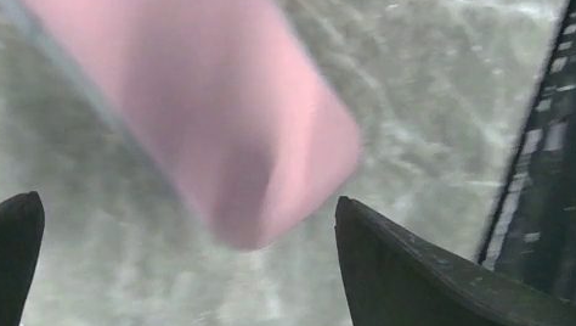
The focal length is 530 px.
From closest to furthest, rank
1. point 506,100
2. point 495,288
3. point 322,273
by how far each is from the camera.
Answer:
point 495,288
point 322,273
point 506,100

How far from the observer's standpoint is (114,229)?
224 millimetres

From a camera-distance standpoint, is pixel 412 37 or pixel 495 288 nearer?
pixel 495 288

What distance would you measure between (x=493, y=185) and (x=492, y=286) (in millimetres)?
205

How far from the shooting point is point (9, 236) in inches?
4.57

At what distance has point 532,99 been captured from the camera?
0.943ft

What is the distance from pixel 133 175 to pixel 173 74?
0.07 metres

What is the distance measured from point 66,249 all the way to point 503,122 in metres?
0.22

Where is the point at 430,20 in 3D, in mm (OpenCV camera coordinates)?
(68, -69, 265)

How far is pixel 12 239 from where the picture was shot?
0.12 meters

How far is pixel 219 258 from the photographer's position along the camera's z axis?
0.791 feet

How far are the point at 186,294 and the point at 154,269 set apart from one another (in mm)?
19

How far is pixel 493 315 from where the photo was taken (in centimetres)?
7.5

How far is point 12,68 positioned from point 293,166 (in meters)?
0.12

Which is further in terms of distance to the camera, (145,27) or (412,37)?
(412,37)

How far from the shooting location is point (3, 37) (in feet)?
0.66

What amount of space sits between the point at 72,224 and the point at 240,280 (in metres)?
0.08

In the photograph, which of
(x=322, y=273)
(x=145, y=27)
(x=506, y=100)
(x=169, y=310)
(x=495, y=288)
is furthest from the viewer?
(x=506, y=100)

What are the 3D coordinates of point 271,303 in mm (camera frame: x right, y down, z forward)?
(-9, 66, 251)

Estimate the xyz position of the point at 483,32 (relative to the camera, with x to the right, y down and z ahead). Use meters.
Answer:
(0.095, -0.065, 0.275)

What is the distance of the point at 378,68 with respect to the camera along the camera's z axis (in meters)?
0.26

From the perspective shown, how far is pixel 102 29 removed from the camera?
170mm
